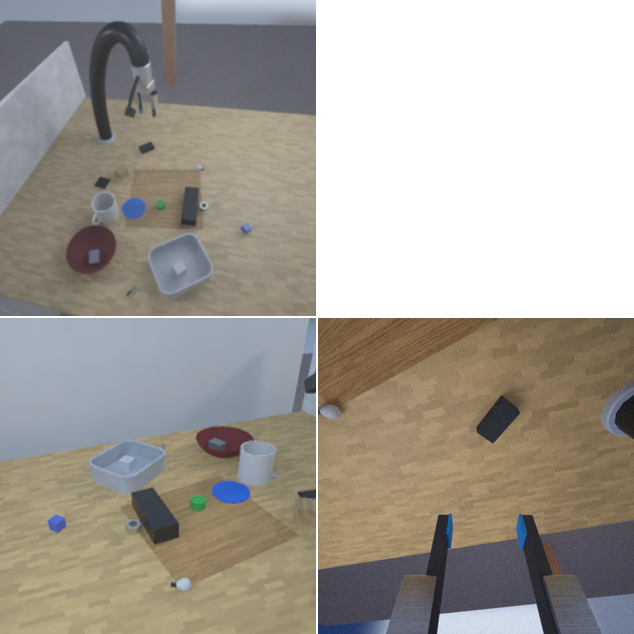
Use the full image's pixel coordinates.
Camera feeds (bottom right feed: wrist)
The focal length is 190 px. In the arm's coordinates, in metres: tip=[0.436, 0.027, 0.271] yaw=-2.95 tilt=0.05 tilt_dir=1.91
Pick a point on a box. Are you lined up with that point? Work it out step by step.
Box: at (497, 419)
Going straight down, the gripper lands at: (477, 415)
Gap right in the picture: about 0.032 m
Gap up in the picture: about 0.002 m
Picture right, in the arm's axes = (cos(yaw), sin(yaw)) = (cos(-2.95), sin(-2.95)) = (-0.982, -0.190)
Picture up, in the arm's axes = (-sin(yaw), cos(yaw)) = (0.190, -0.982)
Move = gap right * picture right + gap up * picture up = 0.032 * (-0.982, -0.190) + 0.002 * (0.190, -0.982) = (-0.031, -0.008) m
Goal = tip + move = (0.436, 0.027) + (-0.031, -0.008) = (0.405, 0.019) m
Length of the move = sqrt((-0.031)^2 + (-0.008)^2) = 0.032 m
Lined up (within 0.02 m)? 0.032 >= 0.02, so no
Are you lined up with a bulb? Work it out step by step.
Bulb: at (330, 411)
Going straight down, the gripper lands at: (477, 415)
Gap right in the picture: about -0.238 m
Gap up in the picture: about 0.012 m
Picture right, in the arm's axes = (cos(yaw), sin(yaw)) = (cos(-2.95), sin(-2.95)) = (-0.982, -0.190)
Picture up, in the arm's axes = (-sin(yaw), cos(yaw)) = (0.190, -0.982)
Move = gap right * picture right + gap up * picture up = -0.238 * (-0.982, -0.190) + 0.012 * (0.190, -0.982) = (0.236, 0.033) m
Goal = tip + move = (0.436, 0.027) + (0.236, 0.033) = (0.672, 0.060) m
Length of the move = sqrt(0.236^2 + 0.033^2) = 0.238 m
Lined up (within 0.02 m)? 0.238 >= 0.02, so no
